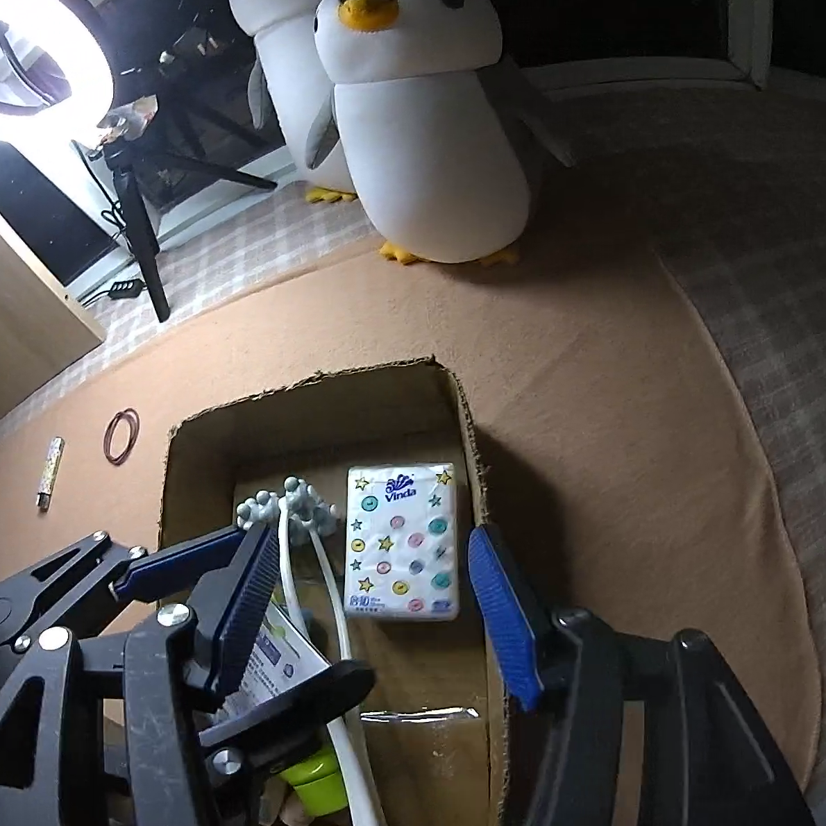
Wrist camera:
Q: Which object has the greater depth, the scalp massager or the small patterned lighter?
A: My answer is the small patterned lighter.
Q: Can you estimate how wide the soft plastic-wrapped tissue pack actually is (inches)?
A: That'd be about 2.1 in.
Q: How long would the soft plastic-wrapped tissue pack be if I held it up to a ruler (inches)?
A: Estimated 2.9 in.
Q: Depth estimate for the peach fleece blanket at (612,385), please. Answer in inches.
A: The depth is 8.6 in.
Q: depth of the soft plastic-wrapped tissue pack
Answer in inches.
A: That's 7.7 in.
